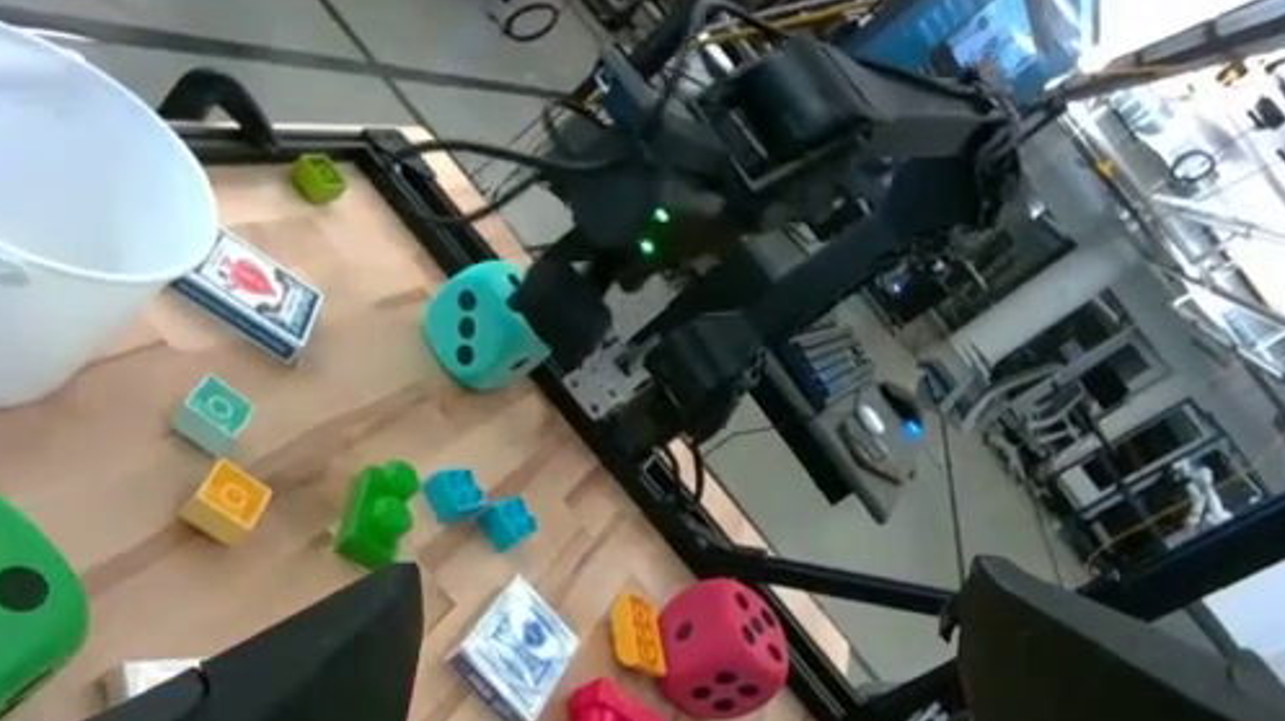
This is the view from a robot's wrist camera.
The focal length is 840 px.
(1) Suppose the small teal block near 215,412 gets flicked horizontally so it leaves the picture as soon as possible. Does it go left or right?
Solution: left
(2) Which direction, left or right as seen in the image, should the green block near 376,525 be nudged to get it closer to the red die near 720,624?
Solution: right
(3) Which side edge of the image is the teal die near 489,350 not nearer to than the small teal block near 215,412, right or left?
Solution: left
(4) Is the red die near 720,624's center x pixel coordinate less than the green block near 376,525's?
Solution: no
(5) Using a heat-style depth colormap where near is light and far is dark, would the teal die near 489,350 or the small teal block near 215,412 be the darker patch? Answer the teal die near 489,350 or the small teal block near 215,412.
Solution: the teal die
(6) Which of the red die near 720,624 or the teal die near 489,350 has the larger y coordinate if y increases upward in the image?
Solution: the teal die
